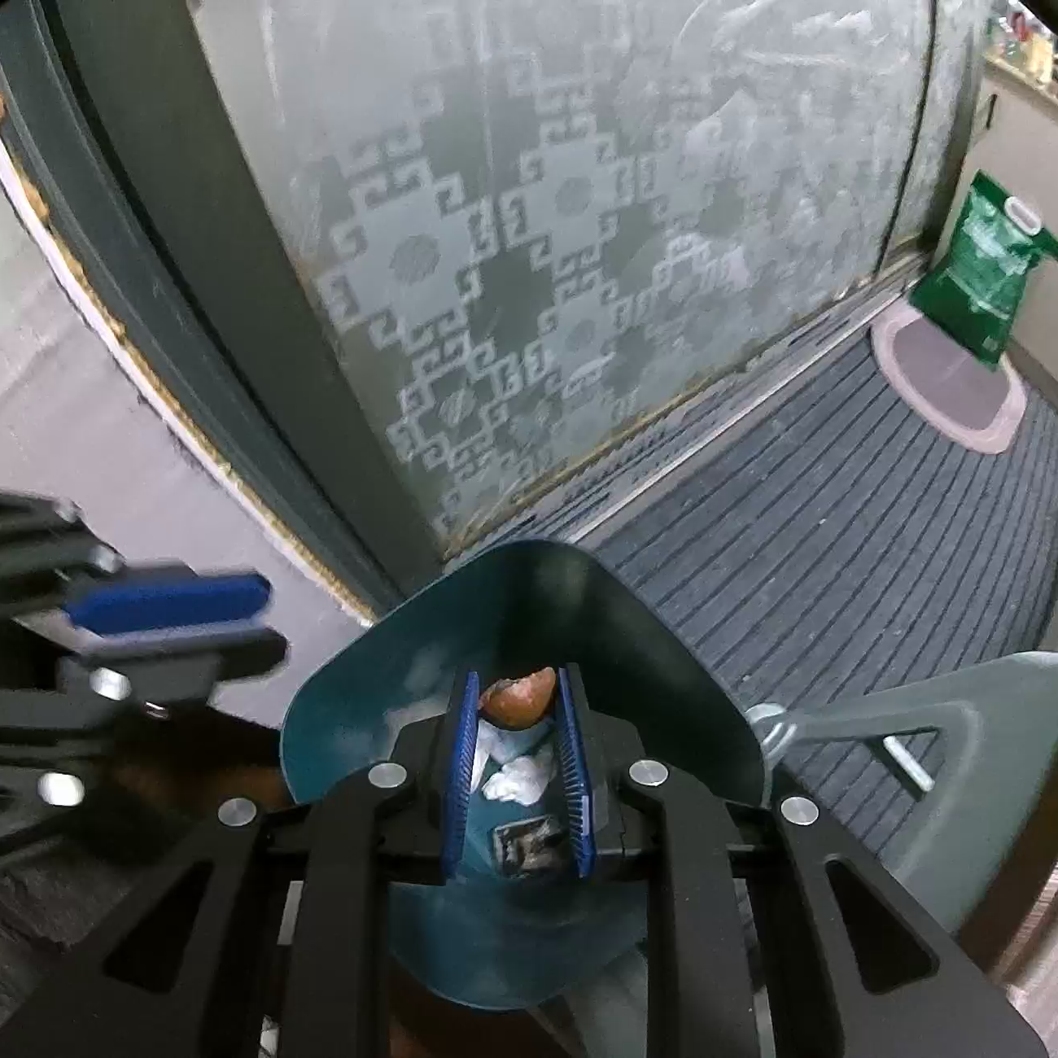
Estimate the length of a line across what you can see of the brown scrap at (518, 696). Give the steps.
Real span ≈ 1.2 cm
Opposite edges: (514, 679), (527, 728)
Apparent span = √((527 − 514)² + (728 − 679)²) = 51 px
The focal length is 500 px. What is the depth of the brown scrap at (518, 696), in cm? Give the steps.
Distance = focal length × real span / apparent span = 500 × 1.2 / 51 = 11.8 cm
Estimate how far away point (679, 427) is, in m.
0.546
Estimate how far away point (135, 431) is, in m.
0.157
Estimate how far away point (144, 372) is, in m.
0.152
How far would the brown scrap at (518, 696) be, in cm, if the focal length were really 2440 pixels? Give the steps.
Distance = focal length × real span / apparent span = 2440 × 1.2 / 51 = 57.4 cm
